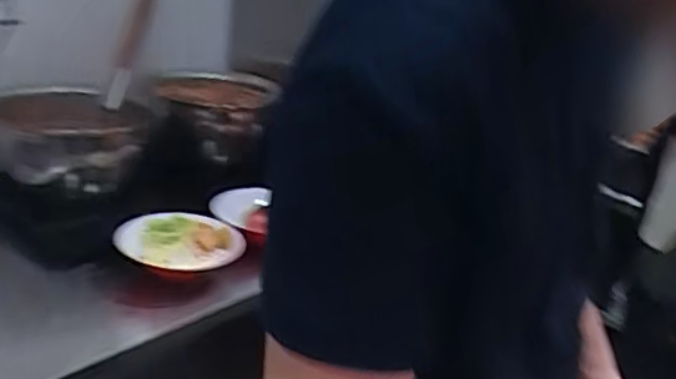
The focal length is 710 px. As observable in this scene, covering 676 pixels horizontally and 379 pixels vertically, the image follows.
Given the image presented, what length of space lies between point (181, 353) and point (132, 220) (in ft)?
0.786

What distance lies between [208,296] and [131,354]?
0.142m

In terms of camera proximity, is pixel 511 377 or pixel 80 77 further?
pixel 80 77

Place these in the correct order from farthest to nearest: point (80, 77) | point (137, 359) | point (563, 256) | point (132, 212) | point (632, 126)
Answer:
point (632, 126), point (80, 77), point (132, 212), point (137, 359), point (563, 256)

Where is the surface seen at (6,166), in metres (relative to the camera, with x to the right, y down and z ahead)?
(-0.590, -0.041, 1.258)

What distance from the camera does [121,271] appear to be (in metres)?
1.095

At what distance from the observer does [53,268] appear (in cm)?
117.7

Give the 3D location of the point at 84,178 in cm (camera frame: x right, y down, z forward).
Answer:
(-46.9, -2.0, 130.4)

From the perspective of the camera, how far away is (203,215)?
49.08 inches

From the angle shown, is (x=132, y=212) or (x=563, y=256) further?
(x=132, y=212)

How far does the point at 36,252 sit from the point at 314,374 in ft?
2.914

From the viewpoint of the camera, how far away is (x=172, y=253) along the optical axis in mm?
1188

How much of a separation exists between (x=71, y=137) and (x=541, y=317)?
0.866 m

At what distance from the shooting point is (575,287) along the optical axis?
0.636 m

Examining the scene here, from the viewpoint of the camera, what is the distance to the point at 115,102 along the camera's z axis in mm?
1393

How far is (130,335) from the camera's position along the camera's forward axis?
3.532ft

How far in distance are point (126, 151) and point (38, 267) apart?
0.245 metres

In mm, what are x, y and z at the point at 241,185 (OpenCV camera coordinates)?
(-188, -9, 1376)

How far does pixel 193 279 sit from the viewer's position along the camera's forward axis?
1071 mm

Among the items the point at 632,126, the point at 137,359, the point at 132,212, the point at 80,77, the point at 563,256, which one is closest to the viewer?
the point at 563,256

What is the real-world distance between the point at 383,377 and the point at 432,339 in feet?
0.577

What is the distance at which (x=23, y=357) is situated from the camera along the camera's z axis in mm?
1132

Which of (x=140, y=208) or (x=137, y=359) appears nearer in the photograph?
(x=137, y=359)
